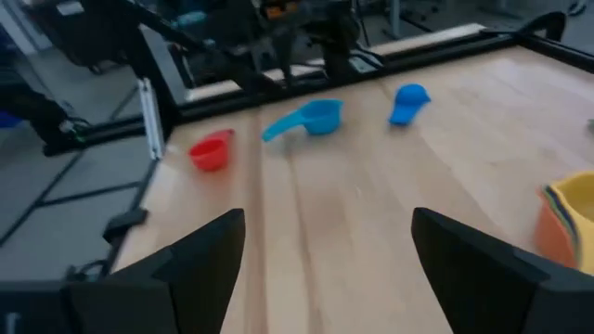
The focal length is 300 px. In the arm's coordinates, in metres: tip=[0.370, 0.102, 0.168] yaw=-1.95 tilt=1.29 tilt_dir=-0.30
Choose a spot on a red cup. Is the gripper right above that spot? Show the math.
Red cup: pixel (209, 152)
Where the gripper would land: below the image
Gap right in the image ≈ -0.194 m
Gap up in the image ≈ 0.316 m
Image right, in the arm's axes = (cos(yaw), sin(yaw)) = (cos(-1.95), sin(-1.95)) = (-0.370, -0.929)
Image up, in the arm's axes = (-sin(yaw), cos(yaw)) = (0.929, -0.370)
Move = gap right × image right + gap up × image up = -0.194 × (-0.370, -0.929) + 0.316 × (0.929, -0.370) = (0.365, 0.063) m
New position = tip + move = (0.370, 0.102) + (0.365, 0.063) = (0.735, 0.165) m
Distance to move = √(0.365² + 0.063²) = 0.370 m
Lined up (within 0.02 m)? 0.370 ≥ 0.02, so no
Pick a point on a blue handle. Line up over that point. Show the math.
Blue handle: pixel (293, 120)
Where the gripper would land: below the image
Gap right in the image ≈ -0.054 m
Gap up in the image ≈ 0.348 m
Image right, in the arm's axes = (cos(yaw), sin(yaw)) = (cos(-1.95), sin(-1.95)) = (-0.370, -0.929)
Image up, in the arm's axes = (-sin(yaw), cos(yaw)) = (0.929, -0.370)
Move = gap right × image right + gap up × image up = -0.054 × (-0.370, -0.929) + 0.348 × (0.929, -0.370) = (0.343, -0.079) m
New position = tip + move = (0.370, 0.102) + (0.343, -0.079) = (0.713, 0.023) m
Distance to move = √(0.343² + (-0.079)²) = 0.352 m
Lined up already (within 0.02 m)? 0.352 ≥ 0.02, so no
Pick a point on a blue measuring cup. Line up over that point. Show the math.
Blue measuring cup: pixel (316, 115)
Where the gripper would land: below the image
Gap right in the image ≈ -0.018 m
Gap up in the image ≈ 0.366 m
Image right, in the arm's axes = (cos(yaw), sin(yaw)) = (cos(-1.95), sin(-1.95)) = (-0.370, -0.929)
Image up, in the arm's axes = (-sin(yaw), cos(yaw)) = (0.929, -0.370)
Move = gap right × image right + gap up × image up = -0.018 × (-0.370, -0.929) + 0.366 × (0.929, -0.370) = (0.347, -0.119) m
New position = tip + move = (0.370, 0.102) + (0.347, -0.119) = (0.717, -0.017) m
Distance to move = √(0.347² + (-0.119)²) = 0.367 m
Lined up already (within 0.02 m)? 0.367 ≥ 0.02, so no
